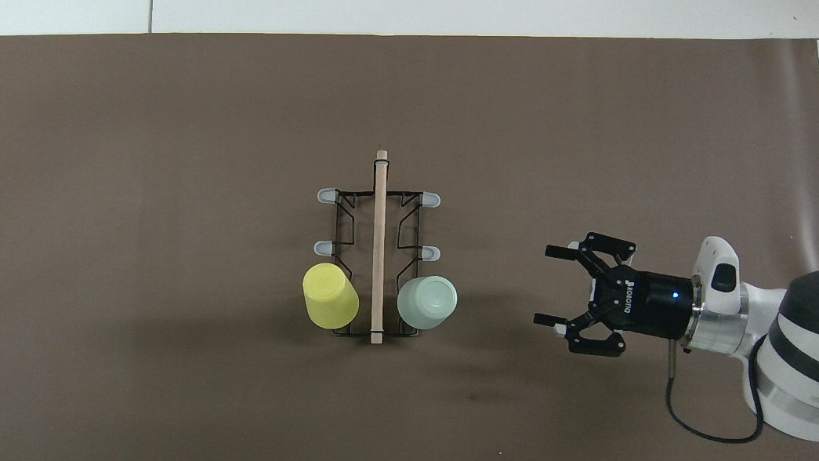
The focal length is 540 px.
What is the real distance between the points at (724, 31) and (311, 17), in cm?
69.7
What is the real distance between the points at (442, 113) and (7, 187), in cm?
72.1
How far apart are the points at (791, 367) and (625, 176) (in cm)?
44.3
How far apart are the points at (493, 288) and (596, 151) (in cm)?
28.6
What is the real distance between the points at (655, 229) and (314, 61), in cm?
62.2
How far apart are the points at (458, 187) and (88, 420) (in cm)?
68.1
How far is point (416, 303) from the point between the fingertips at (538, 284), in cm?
15.6
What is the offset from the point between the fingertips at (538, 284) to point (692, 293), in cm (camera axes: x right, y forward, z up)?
15.1, -6.9, -0.8
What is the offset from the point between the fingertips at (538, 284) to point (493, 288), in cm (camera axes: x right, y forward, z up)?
-1.6, 18.0, -1.5
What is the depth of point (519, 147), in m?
0.881
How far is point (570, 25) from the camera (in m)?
0.909
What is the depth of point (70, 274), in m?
0.853
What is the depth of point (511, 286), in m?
0.853
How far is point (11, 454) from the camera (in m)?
0.816
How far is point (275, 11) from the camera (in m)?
0.910
